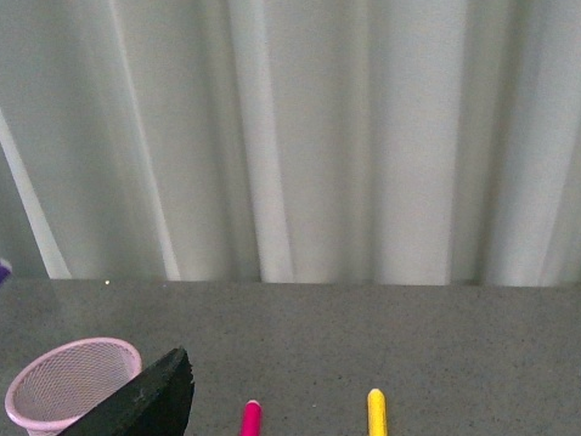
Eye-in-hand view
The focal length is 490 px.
1. What is the forward (approach-axis) distance from the jaw tips to the yellow pen @ (376, 402)? Use a full sentence.
The forward distance from the fingertips along the approach axis to the yellow pen @ (376, 402) is 9.7 inches.
2. How far sideways, vertically and forward or back is the pink pen @ (252, 414) from the tool tip? Use a full sentence.
The TCP reaches the pink pen @ (252, 414) after a tool-frame translation of 3.7 inches to the left, 11.0 inches down and 9.3 inches forward.
